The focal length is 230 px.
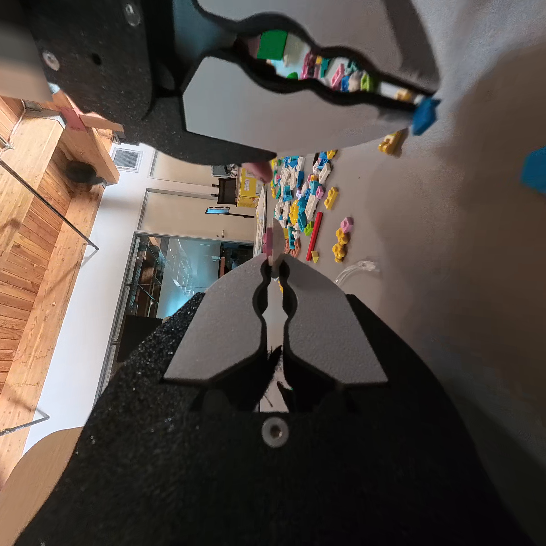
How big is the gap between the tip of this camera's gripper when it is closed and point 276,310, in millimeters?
221

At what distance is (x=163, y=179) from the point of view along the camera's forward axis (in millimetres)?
4566

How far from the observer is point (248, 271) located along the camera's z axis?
10.9cm

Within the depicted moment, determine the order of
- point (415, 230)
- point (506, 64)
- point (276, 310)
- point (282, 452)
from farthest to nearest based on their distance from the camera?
point (276, 310) → point (415, 230) → point (506, 64) → point (282, 452)

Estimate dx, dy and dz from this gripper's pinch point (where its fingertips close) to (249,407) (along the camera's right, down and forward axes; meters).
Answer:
(-0.018, 0.109, 0.026)

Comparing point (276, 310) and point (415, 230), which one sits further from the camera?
point (276, 310)

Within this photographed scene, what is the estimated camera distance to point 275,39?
384mm

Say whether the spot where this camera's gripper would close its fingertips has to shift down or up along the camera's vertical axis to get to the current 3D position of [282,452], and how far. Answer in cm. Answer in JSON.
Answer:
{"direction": "down", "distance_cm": 4.6}

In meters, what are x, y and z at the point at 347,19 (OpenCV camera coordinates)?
(0.022, -0.074, 0.067)

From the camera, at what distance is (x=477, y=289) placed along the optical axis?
0.07 meters

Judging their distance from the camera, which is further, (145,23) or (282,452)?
(145,23)

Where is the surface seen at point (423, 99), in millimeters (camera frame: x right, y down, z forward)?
(53, -61, 80)

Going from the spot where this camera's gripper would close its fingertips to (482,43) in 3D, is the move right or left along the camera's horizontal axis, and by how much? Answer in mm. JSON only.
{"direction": "right", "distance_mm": 71}

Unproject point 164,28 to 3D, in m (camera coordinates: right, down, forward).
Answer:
(-0.039, -0.088, 0.083)

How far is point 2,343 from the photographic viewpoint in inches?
111.48

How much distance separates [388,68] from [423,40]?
0.01 metres

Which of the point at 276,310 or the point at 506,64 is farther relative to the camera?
the point at 276,310

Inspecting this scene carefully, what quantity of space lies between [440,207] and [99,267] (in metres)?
4.64

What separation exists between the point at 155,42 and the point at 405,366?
0.453 ft

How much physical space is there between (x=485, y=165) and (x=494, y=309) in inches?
1.82

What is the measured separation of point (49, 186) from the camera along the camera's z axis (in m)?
3.41

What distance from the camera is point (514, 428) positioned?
62 millimetres

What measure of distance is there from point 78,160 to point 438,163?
531.4 cm

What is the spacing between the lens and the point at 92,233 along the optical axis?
12.788ft

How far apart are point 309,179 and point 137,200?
4968mm

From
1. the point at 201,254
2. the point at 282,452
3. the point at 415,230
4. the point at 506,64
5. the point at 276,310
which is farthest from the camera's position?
the point at 201,254

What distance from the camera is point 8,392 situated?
287.5 centimetres
